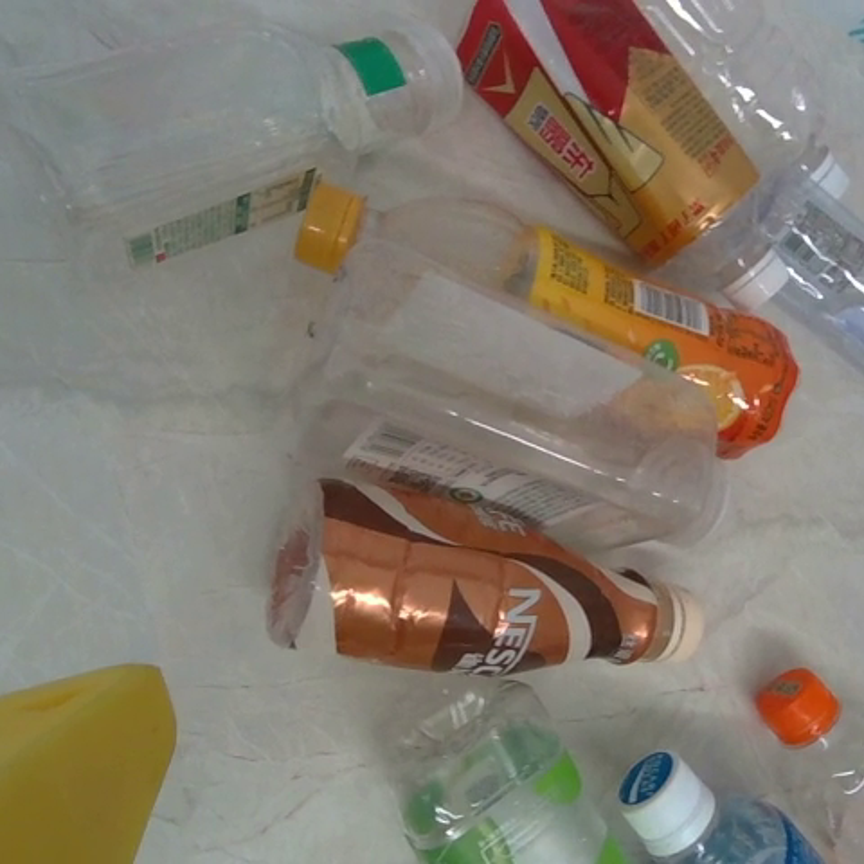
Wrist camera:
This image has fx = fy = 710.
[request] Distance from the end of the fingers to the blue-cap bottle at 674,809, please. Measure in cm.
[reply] Approx. 18.9 centimetres
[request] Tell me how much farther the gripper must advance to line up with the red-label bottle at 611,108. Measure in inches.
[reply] Approx. 10.0 inches
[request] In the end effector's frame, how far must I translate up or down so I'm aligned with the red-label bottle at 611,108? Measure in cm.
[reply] Up by 6.6 centimetres
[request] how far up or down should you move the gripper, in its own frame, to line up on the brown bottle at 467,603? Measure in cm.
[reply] Down by 7.1 centimetres
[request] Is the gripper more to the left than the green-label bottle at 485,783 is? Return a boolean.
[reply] False
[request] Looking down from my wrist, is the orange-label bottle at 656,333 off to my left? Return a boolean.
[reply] False
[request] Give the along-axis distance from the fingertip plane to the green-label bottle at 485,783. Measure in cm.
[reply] Approx. 7.8 centimetres
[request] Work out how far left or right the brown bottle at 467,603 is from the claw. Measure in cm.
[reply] Left by 1.7 centimetres
